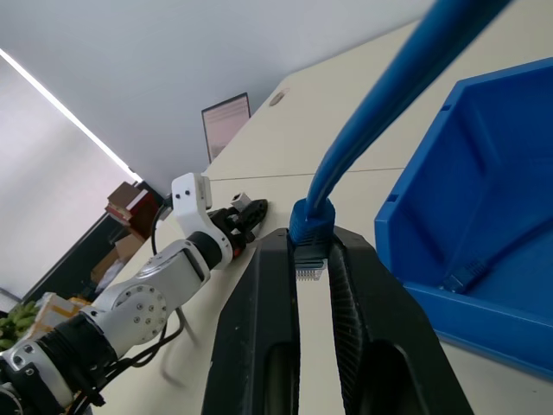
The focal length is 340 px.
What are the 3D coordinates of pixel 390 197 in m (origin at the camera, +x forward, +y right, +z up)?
(0.213, 0.073, 0.006)

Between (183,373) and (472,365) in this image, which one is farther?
(183,373)

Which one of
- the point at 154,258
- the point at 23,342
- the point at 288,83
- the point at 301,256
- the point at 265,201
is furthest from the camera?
the point at 288,83

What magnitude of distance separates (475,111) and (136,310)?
0.34 meters

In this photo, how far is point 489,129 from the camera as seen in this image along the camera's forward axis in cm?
25.5

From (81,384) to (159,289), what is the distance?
3.96 inches

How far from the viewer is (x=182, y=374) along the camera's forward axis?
0.34 meters

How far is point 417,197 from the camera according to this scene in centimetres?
21.4

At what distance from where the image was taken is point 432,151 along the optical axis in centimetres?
22.5

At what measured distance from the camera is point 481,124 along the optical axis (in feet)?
0.84

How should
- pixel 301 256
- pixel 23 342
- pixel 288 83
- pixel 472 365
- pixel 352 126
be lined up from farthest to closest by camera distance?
1. pixel 288 83
2. pixel 23 342
3. pixel 472 365
4. pixel 301 256
5. pixel 352 126

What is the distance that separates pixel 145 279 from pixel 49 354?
0.10 meters

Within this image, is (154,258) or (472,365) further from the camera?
(154,258)

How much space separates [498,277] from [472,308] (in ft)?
0.20

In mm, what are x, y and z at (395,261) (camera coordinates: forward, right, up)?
(202, 72, -33)

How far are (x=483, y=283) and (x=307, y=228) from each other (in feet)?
0.60

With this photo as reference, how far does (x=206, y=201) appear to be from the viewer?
0.41 meters

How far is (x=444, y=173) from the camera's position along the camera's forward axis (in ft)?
0.76

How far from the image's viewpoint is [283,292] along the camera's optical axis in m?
0.07

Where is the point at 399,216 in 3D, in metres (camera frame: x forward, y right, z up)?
(0.203, 0.075, -0.006)

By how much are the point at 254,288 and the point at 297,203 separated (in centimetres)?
2.8

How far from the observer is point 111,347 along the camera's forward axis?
302 millimetres
